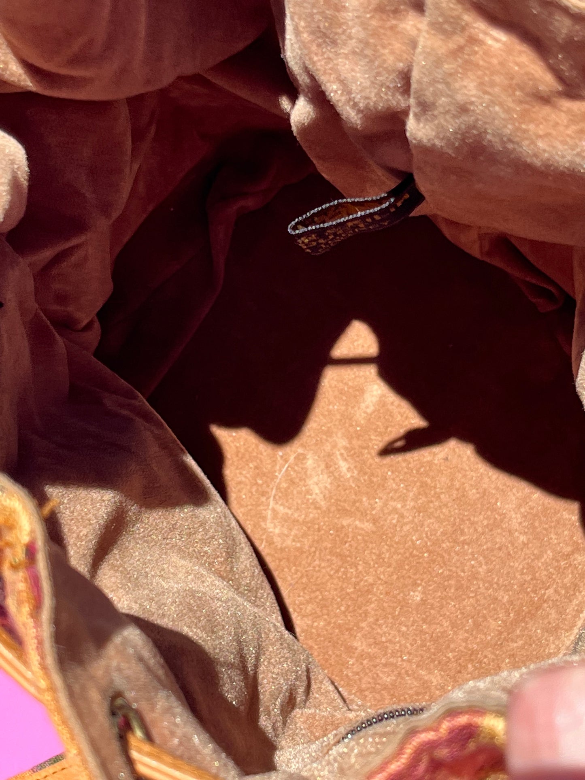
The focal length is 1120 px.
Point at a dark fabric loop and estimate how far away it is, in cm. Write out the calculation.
Location: (354, 217)
Endpoints: (293, 237), (421, 193)
Size in pixels = sqrt((421 - 293)^2 + (237 - 193)^2) = 135 px
Real size: about 5.0 cm
Depth = focal length * real size / size in pixels = 1120 * 5.0 / 135 = 41.5 cm
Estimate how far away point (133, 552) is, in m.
0.420
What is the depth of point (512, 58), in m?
0.332
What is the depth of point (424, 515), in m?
0.489
